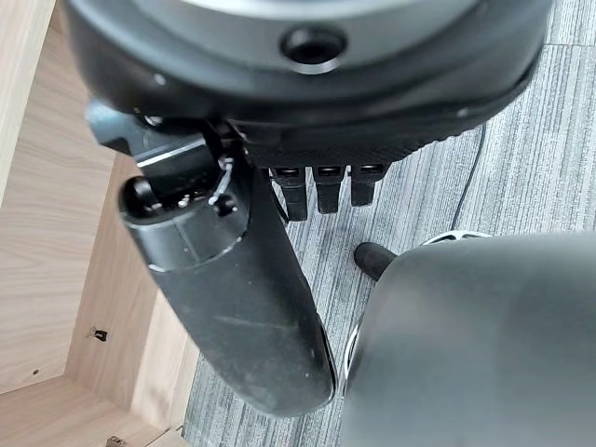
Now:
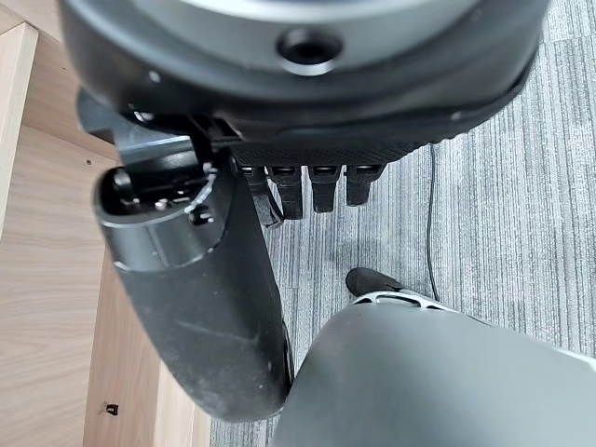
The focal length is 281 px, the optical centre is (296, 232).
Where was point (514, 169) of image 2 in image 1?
[548, 172]
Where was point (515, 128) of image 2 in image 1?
[559, 130]
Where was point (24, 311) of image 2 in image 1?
[23, 223]
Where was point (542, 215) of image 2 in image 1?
[564, 223]
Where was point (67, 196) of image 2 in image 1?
[79, 110]
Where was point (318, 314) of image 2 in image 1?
[319, 280]
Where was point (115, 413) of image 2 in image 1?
[103, 338]
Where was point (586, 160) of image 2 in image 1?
out of view
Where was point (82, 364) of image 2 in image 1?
[75, 287]
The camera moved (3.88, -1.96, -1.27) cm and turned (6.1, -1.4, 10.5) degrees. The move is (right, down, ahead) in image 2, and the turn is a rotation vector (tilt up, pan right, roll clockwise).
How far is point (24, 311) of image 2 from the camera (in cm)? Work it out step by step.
Same point in image 1: (23, 223)
Lens distortion: small
Corrected for the turn = (23, 223) rotated by (-6.1, 1.4, -10.5) degrees = (39, 301)
Shift in x = 39 - 24 = 15 px
Pixels from centre = 39 - 296 = -257 px
Depth = (focal length * move right - pixels from centre * move ahead) / shift = (281 * 3.88 - (-257) * (-1.27)) / 15 = (1090.28 - 326.39) / 15 = 763.89 / 15 = 50.9 cm
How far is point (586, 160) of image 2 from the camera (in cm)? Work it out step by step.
Same point in image 1: out of view, so can't triangulate
Estimated depth ~ 44.8 cm
